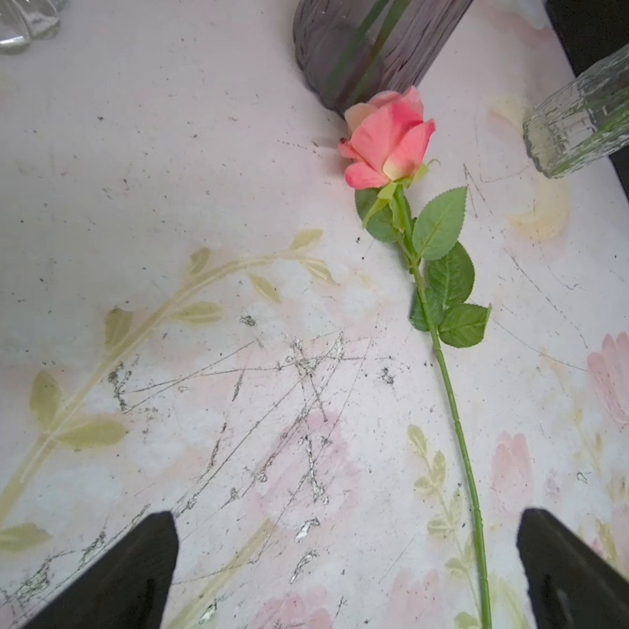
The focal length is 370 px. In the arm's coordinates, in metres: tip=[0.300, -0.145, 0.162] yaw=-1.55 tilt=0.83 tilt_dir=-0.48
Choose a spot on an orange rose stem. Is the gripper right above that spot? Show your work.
Orange rose stem: at (400, 208)
Where the gripper would land: (234, 467)
Gap right in the image ≈ 0.108 m
Gap up in the image ≈ 0.172 m
Image right, in the arm's axes = (cos(yaw), sin(yaw)) = (cos(-1.55), sin(-1.55)) = (0.021, -1.000)
Image up, in the arm's axes = (-sin(yaw), cos(yaw)) = (1.000, 0.021)
Move = gap right × image right + gap up × image up = 0.108 × (0.021, -1.000) + 0.172 × (1.000, 0.021) = (0.174, -0.104) m
Target = tip + move = (0.300, -0.145) + (0.174, -0.104) = (0.474, -0.249) m
Distance to move = √(0.174² + (-0.104)²) = 0.203 m
Lined up (within 0.02 m)? 0.203 ≥ 0.02, so no
